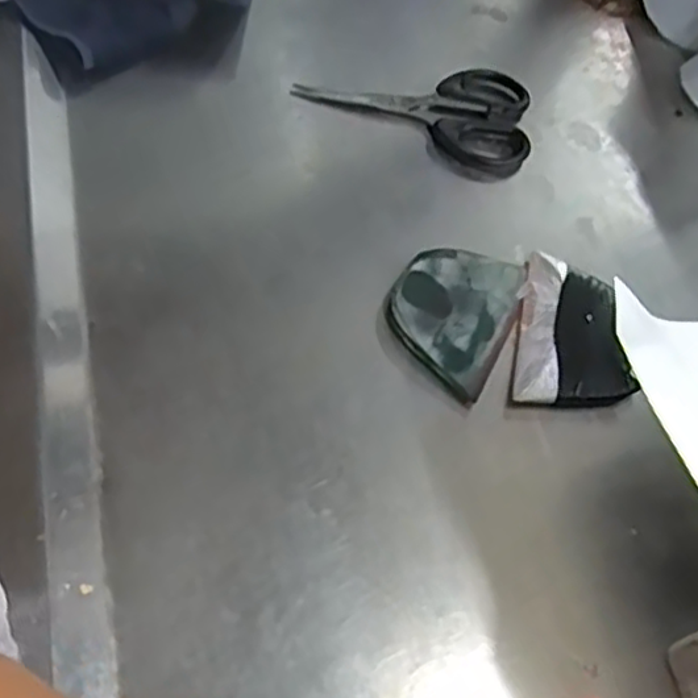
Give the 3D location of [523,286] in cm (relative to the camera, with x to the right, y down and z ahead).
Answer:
(8.8, -3.2, 41.1)

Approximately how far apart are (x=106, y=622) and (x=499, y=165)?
0.312 metres

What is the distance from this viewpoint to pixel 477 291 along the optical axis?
15.79 inches

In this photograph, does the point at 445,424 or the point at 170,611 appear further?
the point at 445,424

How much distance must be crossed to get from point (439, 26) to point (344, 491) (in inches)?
12.72

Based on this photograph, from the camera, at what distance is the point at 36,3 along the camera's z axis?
43.4 centimetres

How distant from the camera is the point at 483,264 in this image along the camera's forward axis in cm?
41.0

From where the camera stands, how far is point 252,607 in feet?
1.046

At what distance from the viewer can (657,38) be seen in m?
0.530

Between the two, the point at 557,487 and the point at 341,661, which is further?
the point at 557,487

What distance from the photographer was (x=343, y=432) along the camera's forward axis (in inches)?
14.36

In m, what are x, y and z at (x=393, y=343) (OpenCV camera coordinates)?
(0.021, -0.003, 0.388)

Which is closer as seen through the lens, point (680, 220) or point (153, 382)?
point (153, 382)

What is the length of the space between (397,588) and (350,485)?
1.85 inches

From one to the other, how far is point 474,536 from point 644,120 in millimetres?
289

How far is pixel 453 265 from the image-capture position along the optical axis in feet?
1.327

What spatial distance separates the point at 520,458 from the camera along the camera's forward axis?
0.367m

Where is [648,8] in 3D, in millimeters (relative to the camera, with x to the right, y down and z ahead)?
(197, -224, 534)

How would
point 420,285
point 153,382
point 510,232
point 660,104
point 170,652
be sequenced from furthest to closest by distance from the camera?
point 660,104 → point 510,232 → point 420,285 → point 153,382 → point 170,652

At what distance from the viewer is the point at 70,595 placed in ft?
1.010

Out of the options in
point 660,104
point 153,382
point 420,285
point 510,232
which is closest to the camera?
point 153,382

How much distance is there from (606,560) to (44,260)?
28.5cm

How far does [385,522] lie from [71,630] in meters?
0.129
